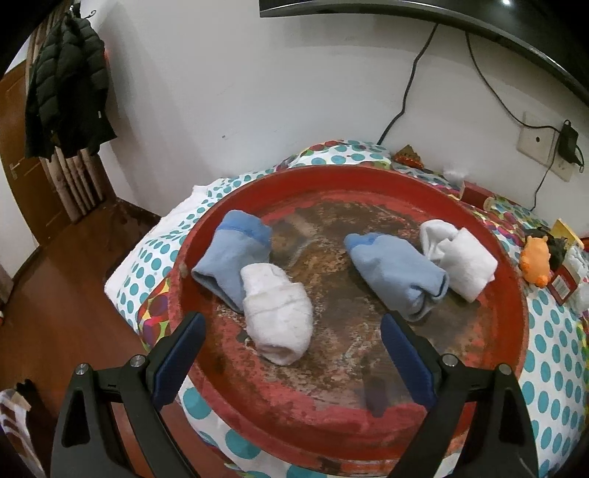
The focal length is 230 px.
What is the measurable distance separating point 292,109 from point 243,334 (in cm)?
48.9

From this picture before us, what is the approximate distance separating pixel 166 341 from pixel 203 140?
0.745m

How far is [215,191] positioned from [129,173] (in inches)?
40.92

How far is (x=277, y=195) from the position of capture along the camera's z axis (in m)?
0.285

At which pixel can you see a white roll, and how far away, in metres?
[459, 258], 0.153 metres

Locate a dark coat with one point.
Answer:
(66, 88)

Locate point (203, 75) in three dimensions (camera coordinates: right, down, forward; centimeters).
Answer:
(-26.1, -50.6, 47.5)

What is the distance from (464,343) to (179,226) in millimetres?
587

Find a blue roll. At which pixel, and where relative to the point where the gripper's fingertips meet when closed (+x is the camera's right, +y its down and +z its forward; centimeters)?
(232, 260), offset (-4.5, -2.7, 3.6)

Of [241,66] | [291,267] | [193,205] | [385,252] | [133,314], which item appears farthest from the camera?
[193,205]

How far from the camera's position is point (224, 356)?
0.147m

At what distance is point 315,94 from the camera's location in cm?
40.5

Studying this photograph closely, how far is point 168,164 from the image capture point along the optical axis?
841 mm

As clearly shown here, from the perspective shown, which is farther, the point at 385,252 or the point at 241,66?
the point at 241,66

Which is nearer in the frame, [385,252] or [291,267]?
[385,252]

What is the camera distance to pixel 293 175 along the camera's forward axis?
28.4 centimetres

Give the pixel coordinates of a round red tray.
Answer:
(507, 308)

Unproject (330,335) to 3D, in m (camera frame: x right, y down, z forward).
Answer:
(0.028, 0.064, 0.160)

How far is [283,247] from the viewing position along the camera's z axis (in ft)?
0.759

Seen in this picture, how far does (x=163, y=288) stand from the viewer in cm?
19.6

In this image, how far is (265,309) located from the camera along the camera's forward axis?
0.452ft
